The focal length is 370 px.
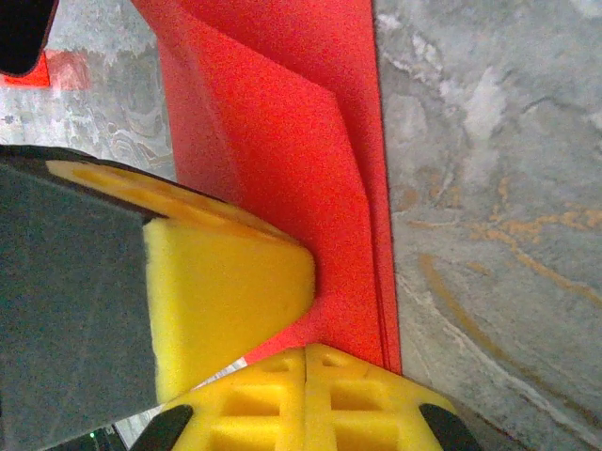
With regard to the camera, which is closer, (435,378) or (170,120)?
(435,378)

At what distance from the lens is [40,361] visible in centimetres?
6.8

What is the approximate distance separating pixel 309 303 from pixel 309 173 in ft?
0.100

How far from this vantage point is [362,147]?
2.82 inches

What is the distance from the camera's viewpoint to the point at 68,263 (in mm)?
65

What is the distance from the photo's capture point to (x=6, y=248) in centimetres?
6.5

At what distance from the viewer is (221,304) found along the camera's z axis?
7.2cm

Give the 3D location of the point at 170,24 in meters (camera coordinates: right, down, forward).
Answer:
(-0.043, -0.066, 0.120)

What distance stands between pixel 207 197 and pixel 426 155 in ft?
0.205

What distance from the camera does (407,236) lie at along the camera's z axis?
6.9cm

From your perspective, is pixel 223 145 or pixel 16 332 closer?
pixel 16 332

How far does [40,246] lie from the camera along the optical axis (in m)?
0.065

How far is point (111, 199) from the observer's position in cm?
6.6

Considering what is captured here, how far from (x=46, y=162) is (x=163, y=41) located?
75 millimetres

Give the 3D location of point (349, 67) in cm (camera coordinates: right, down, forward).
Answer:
(0.9, -3.0, 7.0)

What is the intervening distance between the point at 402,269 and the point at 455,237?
1.3cm

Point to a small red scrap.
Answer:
(37, 75)

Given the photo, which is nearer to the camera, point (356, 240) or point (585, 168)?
point (585, 168)
